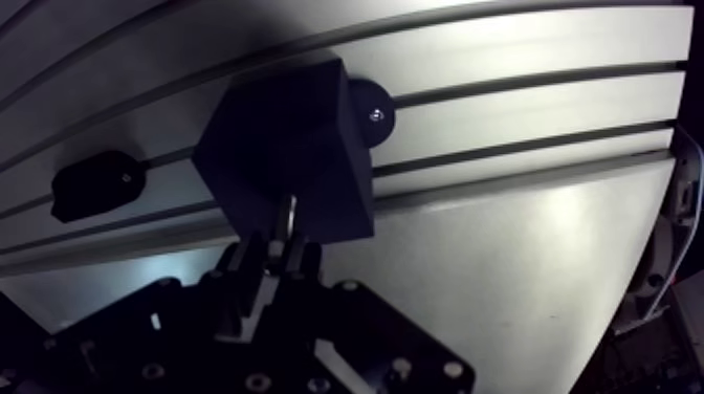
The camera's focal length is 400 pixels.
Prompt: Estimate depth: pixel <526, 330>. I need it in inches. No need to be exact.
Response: 16

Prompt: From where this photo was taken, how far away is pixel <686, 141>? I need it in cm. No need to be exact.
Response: 24

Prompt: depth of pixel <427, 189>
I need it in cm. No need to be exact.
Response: 28

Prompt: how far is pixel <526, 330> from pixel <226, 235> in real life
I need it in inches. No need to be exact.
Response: 13

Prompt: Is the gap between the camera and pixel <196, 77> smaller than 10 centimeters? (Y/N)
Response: N.

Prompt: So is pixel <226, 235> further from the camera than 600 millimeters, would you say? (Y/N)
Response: N.

